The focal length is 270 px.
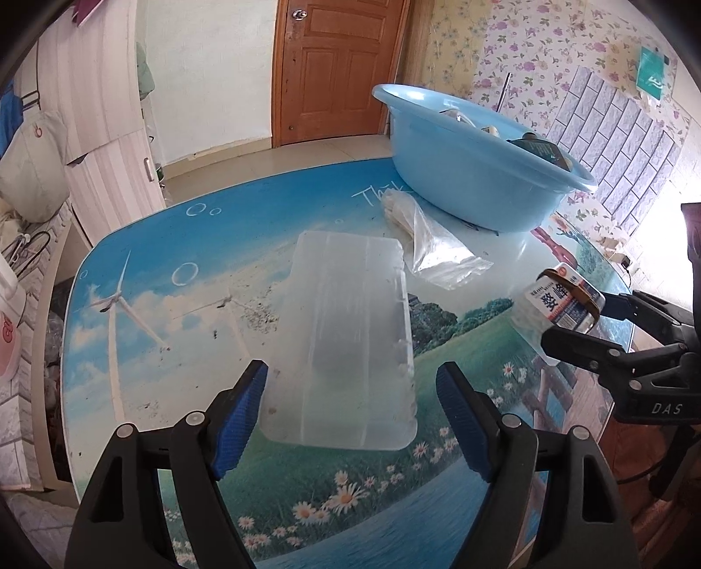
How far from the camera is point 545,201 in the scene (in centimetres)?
17.5

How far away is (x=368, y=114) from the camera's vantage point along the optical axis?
5.246 ft

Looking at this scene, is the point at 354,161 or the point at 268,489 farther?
the point at 354,161

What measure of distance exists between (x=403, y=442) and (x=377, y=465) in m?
0.02

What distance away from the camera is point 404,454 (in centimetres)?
10.6

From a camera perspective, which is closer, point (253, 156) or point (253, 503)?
point (253, 503)

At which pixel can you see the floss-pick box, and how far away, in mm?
(557, 302), 132 mm

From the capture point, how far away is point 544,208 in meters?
0.18

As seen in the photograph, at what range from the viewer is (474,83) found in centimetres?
108.8

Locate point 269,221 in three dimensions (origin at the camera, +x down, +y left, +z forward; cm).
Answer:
(-5.6, 6.5, 19.9)

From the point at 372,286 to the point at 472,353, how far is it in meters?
0.07

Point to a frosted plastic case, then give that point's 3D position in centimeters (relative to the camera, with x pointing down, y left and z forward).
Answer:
[347,332], at (2.1, 0.3, 14.4)

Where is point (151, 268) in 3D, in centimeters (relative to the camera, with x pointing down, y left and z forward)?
(-1.8, 14.8, 15.8)

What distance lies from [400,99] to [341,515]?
0.26 metres

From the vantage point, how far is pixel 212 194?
0.722 ft

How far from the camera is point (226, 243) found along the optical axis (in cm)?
18.0

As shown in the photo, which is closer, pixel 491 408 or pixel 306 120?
pixel 491 408

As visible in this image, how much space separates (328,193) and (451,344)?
167 mm

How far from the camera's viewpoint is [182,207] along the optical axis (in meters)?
0.20
